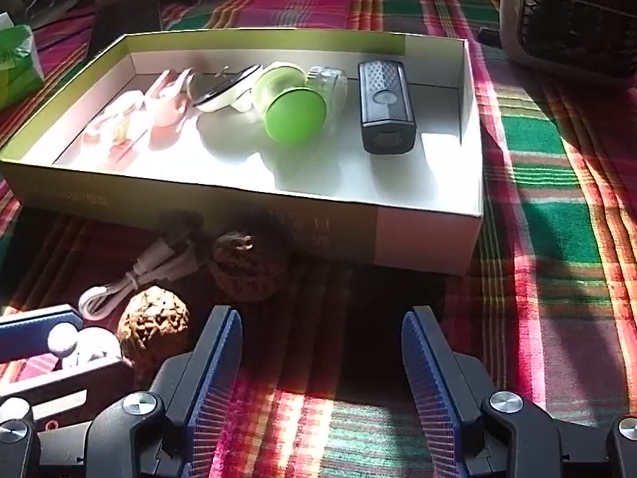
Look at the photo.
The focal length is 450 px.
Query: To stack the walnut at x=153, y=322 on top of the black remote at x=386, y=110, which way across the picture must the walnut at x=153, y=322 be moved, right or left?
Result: Right.
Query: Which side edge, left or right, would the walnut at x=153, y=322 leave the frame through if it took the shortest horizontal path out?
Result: Left.
